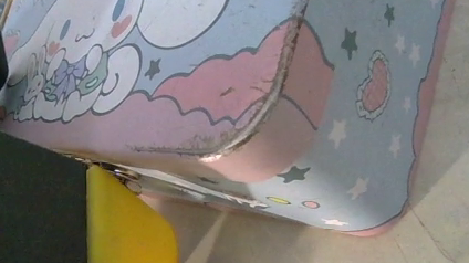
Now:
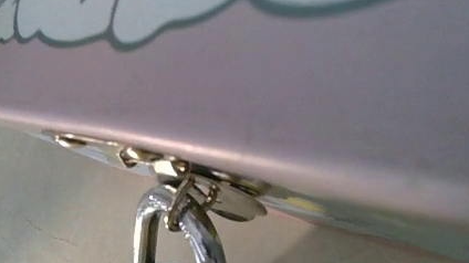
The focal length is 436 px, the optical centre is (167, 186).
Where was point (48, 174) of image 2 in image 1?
hidden
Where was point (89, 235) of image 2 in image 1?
hidden
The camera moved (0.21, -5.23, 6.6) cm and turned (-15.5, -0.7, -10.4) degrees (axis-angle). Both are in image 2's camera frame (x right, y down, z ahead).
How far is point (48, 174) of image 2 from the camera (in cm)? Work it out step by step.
Match in image 1: hidden, so can't triangulate
Depth by eye ≈ 18.4 cm
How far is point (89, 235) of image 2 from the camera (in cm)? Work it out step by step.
Match in image 1: hidden, so can't triangulate
Depth by eye ≈ 15.5 cm
